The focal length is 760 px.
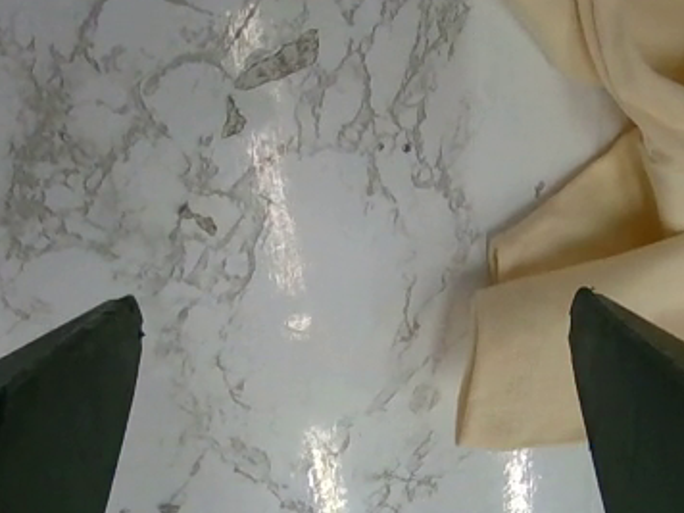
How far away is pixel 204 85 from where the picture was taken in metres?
0.201

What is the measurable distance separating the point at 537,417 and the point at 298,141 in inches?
4.85

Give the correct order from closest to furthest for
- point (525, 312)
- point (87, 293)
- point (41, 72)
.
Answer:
point (41, 72) < point (87, 293) < point (525, 312)

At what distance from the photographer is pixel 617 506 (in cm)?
12.3

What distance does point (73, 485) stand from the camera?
11.7 cm

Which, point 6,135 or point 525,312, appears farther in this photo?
point 525,312

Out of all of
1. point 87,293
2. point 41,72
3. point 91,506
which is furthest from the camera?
point 87,293

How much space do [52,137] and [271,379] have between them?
0.336 feet

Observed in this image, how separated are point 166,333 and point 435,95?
0.108 metres

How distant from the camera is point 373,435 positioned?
27.3 centimetres

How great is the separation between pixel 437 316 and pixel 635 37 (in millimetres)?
112

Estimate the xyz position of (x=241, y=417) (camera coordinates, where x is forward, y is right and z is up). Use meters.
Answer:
(0.247, -0.032, -0.052)

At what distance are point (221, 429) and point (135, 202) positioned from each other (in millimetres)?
82

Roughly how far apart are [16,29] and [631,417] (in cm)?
15.8

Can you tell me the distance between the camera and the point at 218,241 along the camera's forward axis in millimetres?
220

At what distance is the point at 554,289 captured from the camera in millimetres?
252

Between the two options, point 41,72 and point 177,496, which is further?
point 177,496

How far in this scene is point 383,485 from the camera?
0.935ft

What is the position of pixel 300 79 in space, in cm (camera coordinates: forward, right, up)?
(21.1, -1.2, 5.0)

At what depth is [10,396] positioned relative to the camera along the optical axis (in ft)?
0.316

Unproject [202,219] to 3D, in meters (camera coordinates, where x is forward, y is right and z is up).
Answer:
(0.215, -0.040, 0.011)

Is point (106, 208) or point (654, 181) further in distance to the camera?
point (654, 181)

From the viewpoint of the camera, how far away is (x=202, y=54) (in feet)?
0.648
